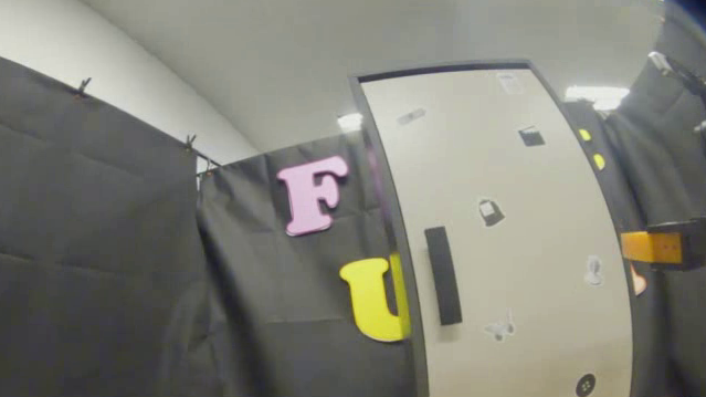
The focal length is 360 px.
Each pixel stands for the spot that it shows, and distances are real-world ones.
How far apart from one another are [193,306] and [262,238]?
0.397 meters

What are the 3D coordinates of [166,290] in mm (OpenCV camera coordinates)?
(-604, 329, 993)

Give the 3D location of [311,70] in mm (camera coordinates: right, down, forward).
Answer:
(-262, -1153, 2616)

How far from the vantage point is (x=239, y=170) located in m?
1.525

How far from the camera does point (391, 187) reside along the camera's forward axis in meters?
0.553

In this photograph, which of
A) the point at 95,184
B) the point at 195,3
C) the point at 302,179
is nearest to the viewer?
the point at 95,184

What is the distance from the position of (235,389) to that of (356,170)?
3.410ft

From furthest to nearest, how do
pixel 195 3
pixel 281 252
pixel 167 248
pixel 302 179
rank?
pixel 195 3 → pixel 302 179 → pixel 281 252 → pixel 167 248

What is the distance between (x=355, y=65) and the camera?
263.6cm

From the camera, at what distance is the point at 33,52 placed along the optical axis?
925 millimetres

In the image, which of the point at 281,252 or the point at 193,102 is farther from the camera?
the point at 193,102

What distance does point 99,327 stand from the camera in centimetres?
66.7

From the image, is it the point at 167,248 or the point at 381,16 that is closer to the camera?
the point at 167,248

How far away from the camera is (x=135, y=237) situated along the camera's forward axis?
0.952 m

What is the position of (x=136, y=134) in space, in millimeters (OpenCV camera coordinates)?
(-798, -321, 1159)

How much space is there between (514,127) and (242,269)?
3.413 feet

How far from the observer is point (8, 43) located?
0.778 metres

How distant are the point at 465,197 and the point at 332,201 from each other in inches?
34.94

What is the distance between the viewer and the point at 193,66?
7.468 ft

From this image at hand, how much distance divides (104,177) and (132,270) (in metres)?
0.357

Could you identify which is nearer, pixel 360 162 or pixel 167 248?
pixel 167 248

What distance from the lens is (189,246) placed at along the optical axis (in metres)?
1.230

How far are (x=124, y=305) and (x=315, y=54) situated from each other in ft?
7.620
